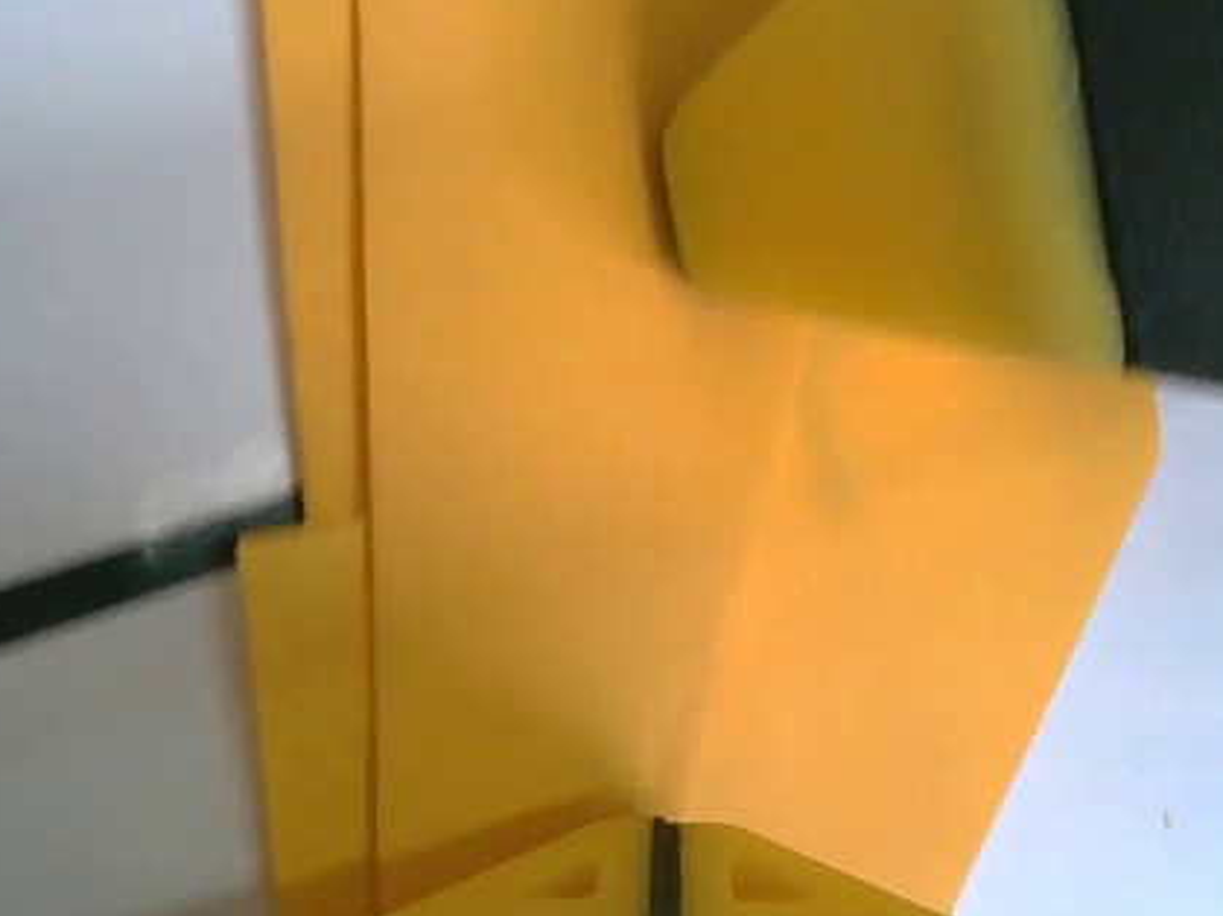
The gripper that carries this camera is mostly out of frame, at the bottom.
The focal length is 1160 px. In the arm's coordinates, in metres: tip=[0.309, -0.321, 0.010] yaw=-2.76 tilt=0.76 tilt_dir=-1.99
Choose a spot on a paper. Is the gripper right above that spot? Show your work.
Paper: pixel (596, 485)
Where the gripper would land: (643, 871)
Error right in the image ≈ -0.004 m
Error up in the image ≈ 0.032 m
Image right, in the arm's axes = (cos(yaw), sin(yaw)) = (cos(-2.76), sin(-2.76)) = (-0.928, -0.372)
Image up, in the arm's axes = (-sin(yaw), cos(yaw)) = (0.372, -0.928)
Move = error right * image right + error up * image up = -0.004 * (-0.928, -0.372) + 0.032 * (0.372, -0.928) = (0.016, -0.028) m
Goal = tip + move = (0.309, -0.321) + (0.016, -0.028) = (0.325, -0.349) m
Distance to move = sqrt(0.016^2 + (-0.028)^2) = 0.032 m
Lined up (within 0.02 m)? 0.032 >= 0.02, so no
